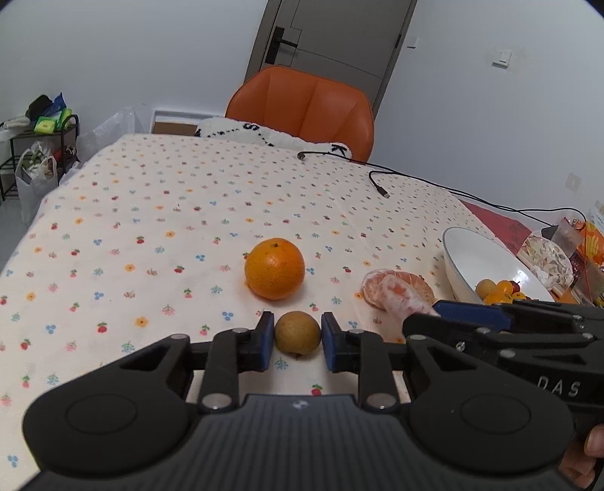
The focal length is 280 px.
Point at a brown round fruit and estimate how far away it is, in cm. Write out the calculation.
Position in the image: (296, 329)
Edge pixels: (294, 353), (300, 311)
Size in pixels = √((300 - 294)² + (353 - 311)²) = 42 px
True size ≈ 2.5 cm
Depth = focal length · true size / size in pixels = 280 · 2.5 / 42 = 16.7 cm
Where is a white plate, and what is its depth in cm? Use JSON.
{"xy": [472, 258], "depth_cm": 31.7}
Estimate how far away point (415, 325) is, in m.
0.140
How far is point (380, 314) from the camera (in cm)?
21.3
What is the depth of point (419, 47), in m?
1.241
